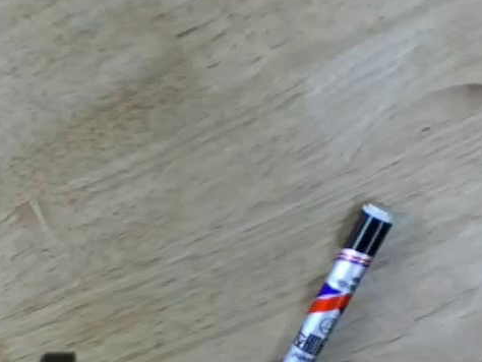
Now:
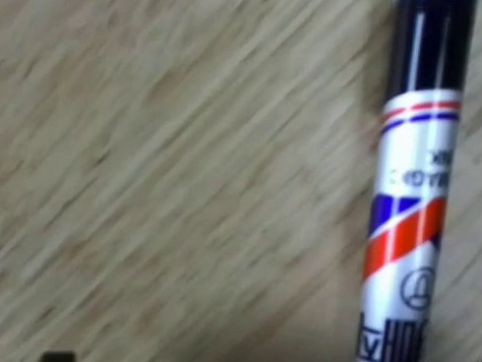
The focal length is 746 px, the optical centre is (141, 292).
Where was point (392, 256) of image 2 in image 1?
[321, 309]
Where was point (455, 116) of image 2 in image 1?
[367, 265]
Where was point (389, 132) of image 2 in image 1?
[338, 261]
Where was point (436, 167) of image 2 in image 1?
[352, 282]
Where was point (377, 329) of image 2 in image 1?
[305, 336]
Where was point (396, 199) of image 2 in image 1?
[331, 288]
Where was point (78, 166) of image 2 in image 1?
[209, 226]
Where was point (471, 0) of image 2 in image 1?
[388, 225]
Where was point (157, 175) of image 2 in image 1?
[240, 240]
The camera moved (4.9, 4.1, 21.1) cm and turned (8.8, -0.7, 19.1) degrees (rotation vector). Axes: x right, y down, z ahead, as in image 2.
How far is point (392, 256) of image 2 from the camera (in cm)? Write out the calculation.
Match in image 1: (321, 309)
Lens distortion: small
With the camera's turn undone = (321, 309) rotated by (-8.8, 0.7, -19.1) degrees = (347, 360)
Parallax in y = 360 - 256 = 104 px
Pixels from centre = 360 - 292 = 68 px
Depth = (focal length · move down - pixels from centre · move ahead) / parallax = (746 · 4.1 - 68 · 21.1) / 104 = (3058.6 - 1434.8) / 104 = 1623.8 / 104 = 15.6 cm
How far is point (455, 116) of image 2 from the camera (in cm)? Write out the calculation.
Match in image 1: (367, 265)
Lens distortion: small
With the camera's turn undone = (367, 265) rotated by (-8.8, 0.7, -19.1) degrees = (374, 303)
Parallax in y = 303 - 116 = 187 px
Pixels from centre = 303 - 292 = 11 px
Depth = (focal length · move down - pixels from centre · move ahead) / parallax = (746 · 4.1 - 11 · 21.1) / 187 = (3058.6 - 232.1) / 187 = 2826.5 / 187 = 15.1 cm
